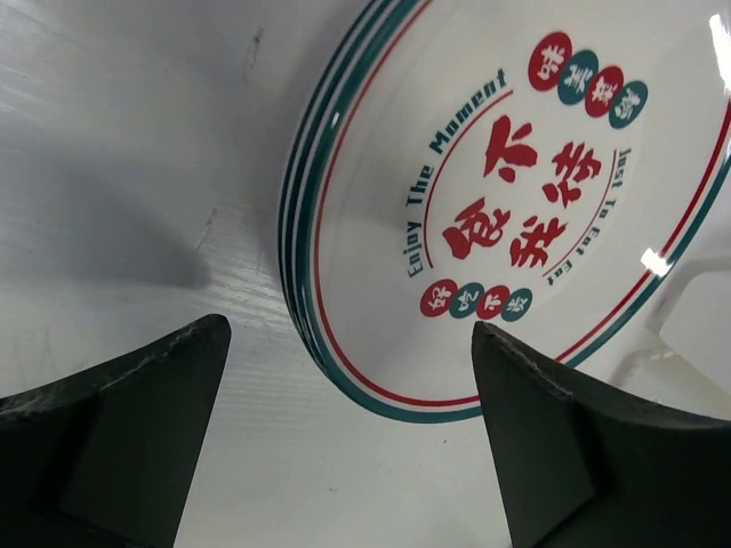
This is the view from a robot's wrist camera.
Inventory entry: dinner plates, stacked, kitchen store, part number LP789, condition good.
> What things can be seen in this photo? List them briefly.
stacked printed plates, a pale surface, two dark gripper fingers, a white object at the right edge
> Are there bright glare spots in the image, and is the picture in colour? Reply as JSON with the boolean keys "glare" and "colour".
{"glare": true, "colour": true}
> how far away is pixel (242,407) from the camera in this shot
Approx. 193 millimeters
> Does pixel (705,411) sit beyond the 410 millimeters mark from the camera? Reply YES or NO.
NO
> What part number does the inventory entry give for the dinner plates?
LP789
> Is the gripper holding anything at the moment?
No, the gripper's fingers are open and nothing is held between them.
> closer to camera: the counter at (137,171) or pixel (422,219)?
The counter at (137,171)
